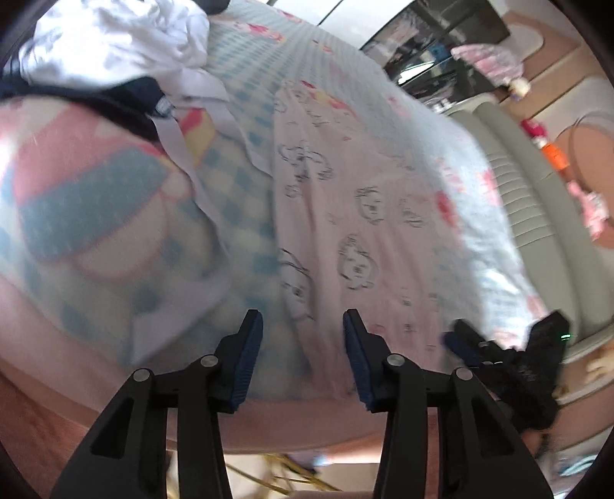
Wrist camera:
1. Ranking the point at (475, 326) and the point at (180, 134) by distance from the camera, which comes out farther?
the point at (475, 326)
2. If I drew a straight line from the point at (161, 364) to the point at (257, 116), how long would it be? (Unit: centimetres) A rough figure will do.
21cm
3. 20cm — is the point at (221, 186) closer than that to the camera?
yep
4. Any idea how far the point at (221, 186) is from the point at (499, 215)? (Unit: centimetres) A rough figure will do.
101cm
5. Estimate how far the point at (475, 326) lies from the point at (180, 134) in the physical scene. (Unit: centimetres) A rough figure will do.
46cm
6. From where this photo was taken, how far away is the point at (499, 215)? (Unit: centimetres) A rough figure will do.
69cm
7. What distance separates the point at (257, 116) from the camera? (Unit: centimetres) A rough figure will do.
20cm
8. What distance is the point at (284, 407) from the camera at? (Unit: centimetres) A rough figure will do.
11cm
